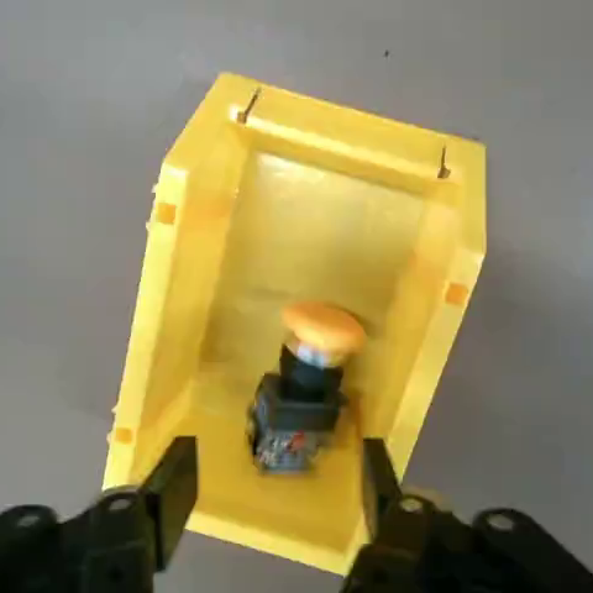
**Give me the in-plane correction for aiming the gripper at the orange-topped bottle at <307, 377>. Reply in plain English.**
That's 8 mm to the right and 8 mm up.

**How far past the fingertips, in the pointing direction, is the yellow box at <200, 222>? Reply in plain English.**
The yellow box at <200, 222> is 44 mm ahead.

**Give the lateral move that would center the gripper on the yellow box at <200, 222>. Reply in plain English.**
Close to 34 mm to the left.

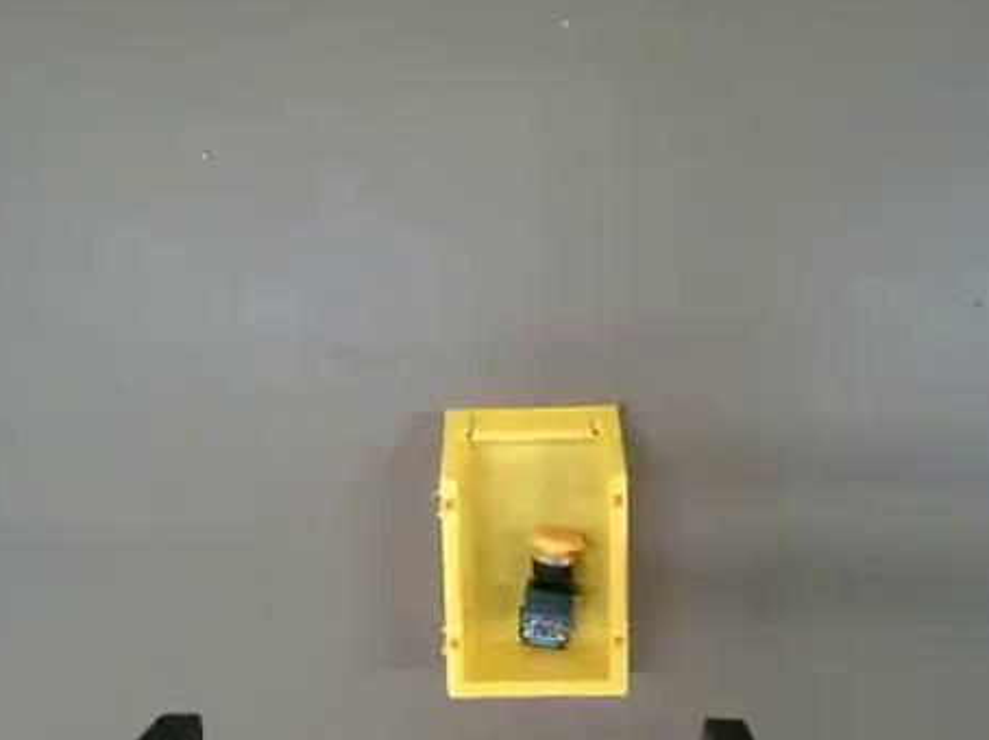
**How far past the fingertips, in the pointing direction, is the small yellow plastic bin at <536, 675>? Reply in plain English.**
The small yellow plastic bin is 384 mm ahead.

**Give the lateral move that would center the gripper on the tiny orange-topped dark bottle. Reply in plain English.**
Close to 32 mm to the right.

